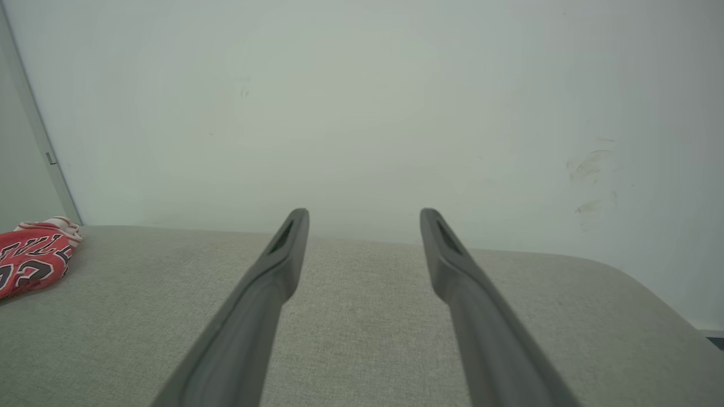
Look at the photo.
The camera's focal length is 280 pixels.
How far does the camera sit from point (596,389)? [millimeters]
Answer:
Approximately 229 mm.
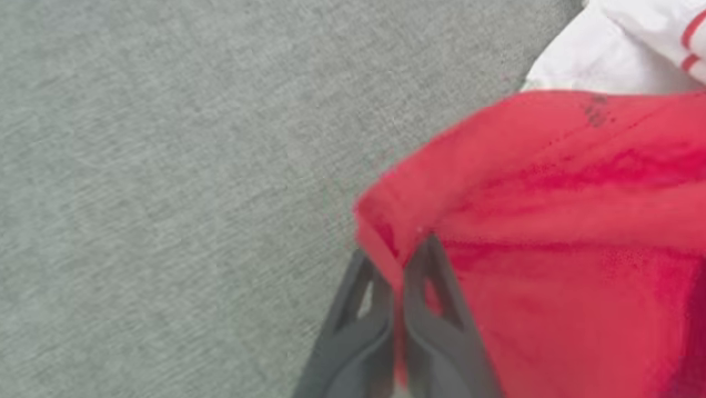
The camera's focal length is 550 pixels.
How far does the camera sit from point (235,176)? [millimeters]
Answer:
Approximately 173 mm.
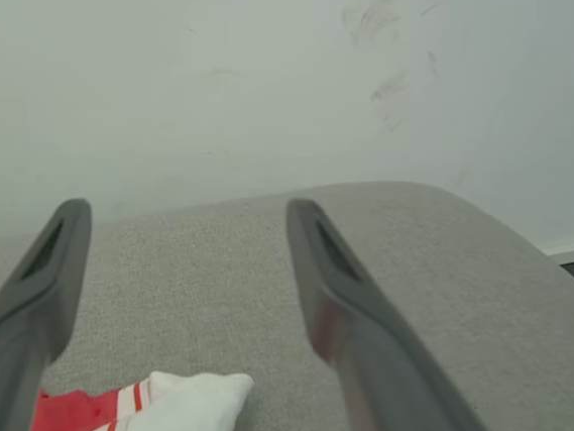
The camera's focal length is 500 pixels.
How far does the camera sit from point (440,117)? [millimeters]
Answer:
Approximately 670 mm.
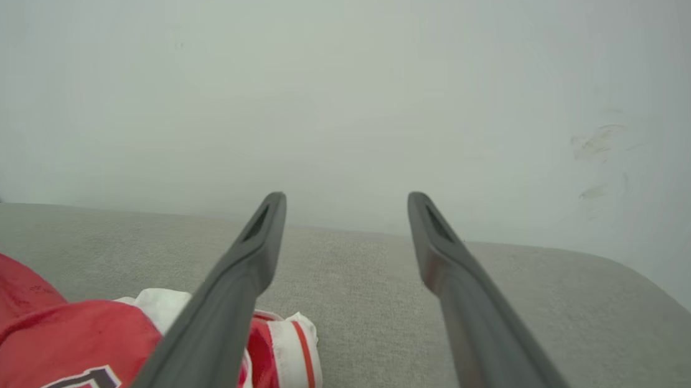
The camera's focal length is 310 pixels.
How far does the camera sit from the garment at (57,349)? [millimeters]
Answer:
Approximately 182 mm.
